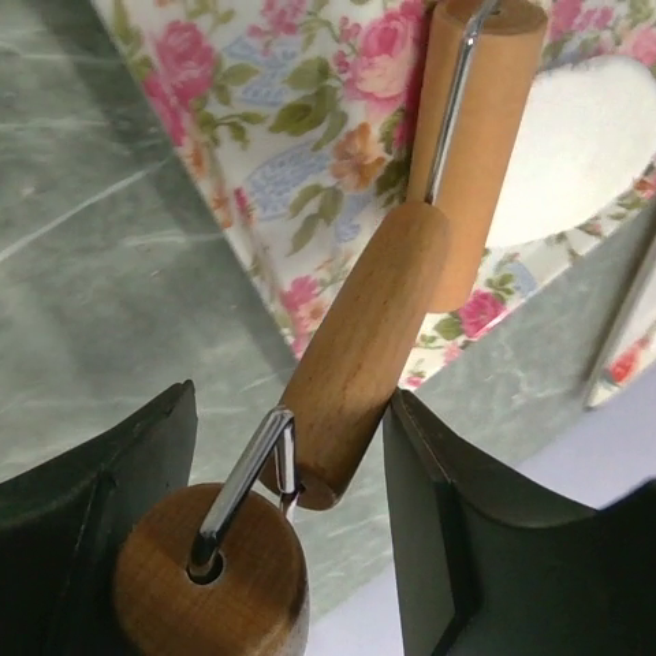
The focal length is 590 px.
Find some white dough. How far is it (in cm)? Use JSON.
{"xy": [592, 129], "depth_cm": 22.1}
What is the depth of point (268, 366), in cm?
23.9
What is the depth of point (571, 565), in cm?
4.4
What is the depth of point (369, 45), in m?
0.162
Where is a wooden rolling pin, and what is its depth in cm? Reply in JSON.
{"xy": [410, 279], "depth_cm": 15.6}
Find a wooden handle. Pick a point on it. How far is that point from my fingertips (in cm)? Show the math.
Where the fingertips would meet: pixel (288, 400), depth ~ 14.9 cm
Wooden handle: pixel (342, 383), depth ~ 13.2 cm
Ahead = object depth - fingertip depth = 13.2 - 14.9 = -1.7 cm
Right of the fingertips ~ 1.3 cm
Down from the fingertips ~ -0.6 cm
Distance = sqrt(ahead**2 + right**2 + down**2) = sqrt((-1.7)**2 + 1.3**2 + (-0.6)**2) = 2.2 cm
